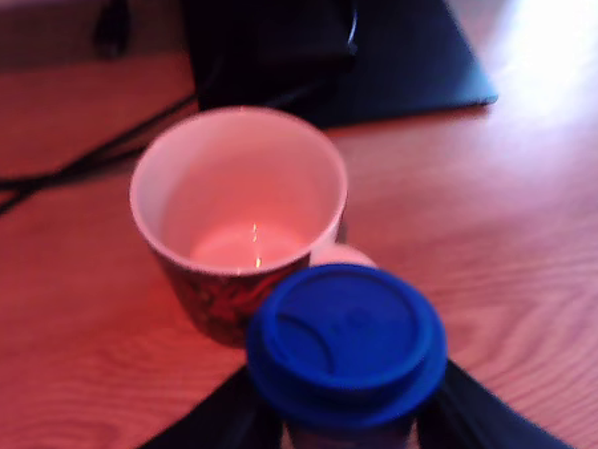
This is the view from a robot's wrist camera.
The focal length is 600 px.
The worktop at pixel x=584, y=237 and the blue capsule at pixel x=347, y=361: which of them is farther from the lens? the worktop
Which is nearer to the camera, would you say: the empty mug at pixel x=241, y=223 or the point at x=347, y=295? the point at x=347, y=295
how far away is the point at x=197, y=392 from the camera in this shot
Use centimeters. 26.3 centimeters
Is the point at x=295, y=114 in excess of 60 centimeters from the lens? nope
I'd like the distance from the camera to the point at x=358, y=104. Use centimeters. 35.9 centimeters
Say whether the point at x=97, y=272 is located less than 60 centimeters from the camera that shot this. yep
